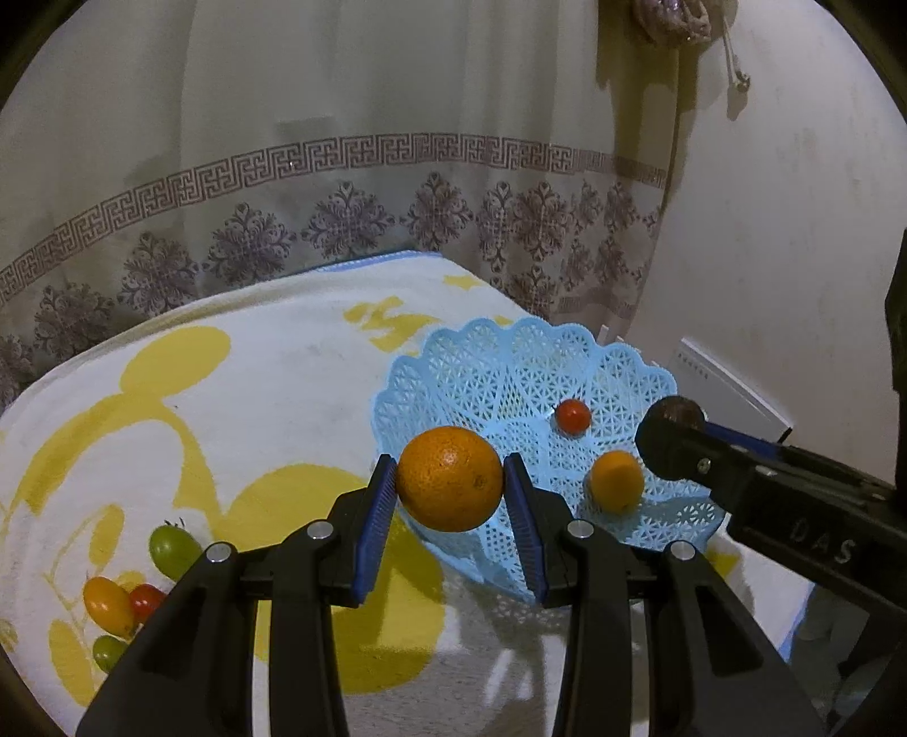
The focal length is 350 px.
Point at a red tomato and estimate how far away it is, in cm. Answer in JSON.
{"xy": [574, 418], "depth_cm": 23.4}
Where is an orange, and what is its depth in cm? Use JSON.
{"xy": [448, 469], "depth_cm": 10.7}
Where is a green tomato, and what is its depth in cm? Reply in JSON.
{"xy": [174, 549], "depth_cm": 13.5}
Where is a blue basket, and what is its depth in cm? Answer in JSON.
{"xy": [489, 380], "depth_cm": 26.1}
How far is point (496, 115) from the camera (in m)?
0.406
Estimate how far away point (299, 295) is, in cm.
37.9
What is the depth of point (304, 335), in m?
0.323
